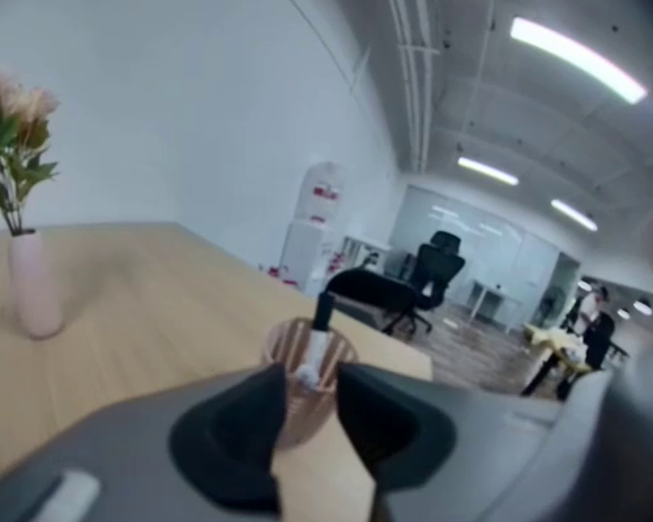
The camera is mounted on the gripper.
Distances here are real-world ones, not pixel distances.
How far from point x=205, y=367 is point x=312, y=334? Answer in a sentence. The straight-line distance between point x=312, y=334 and point x=205, y=367 is 5 inches.
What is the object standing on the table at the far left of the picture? A pink vase with flowers
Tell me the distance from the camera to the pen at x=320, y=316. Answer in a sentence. Seen from the camera, the pen at x=320, y=316 lies at a depth of 7 inches.
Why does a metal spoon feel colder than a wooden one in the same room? Metal conducts heat away from your hand faster than wood does.
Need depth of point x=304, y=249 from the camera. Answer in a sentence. From the lens, point x=304, y=249 is about 56 inches away.
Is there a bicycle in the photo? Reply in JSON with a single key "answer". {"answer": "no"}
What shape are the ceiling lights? Long and narrow
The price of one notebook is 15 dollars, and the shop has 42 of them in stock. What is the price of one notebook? One notebook costs 15 dollars.
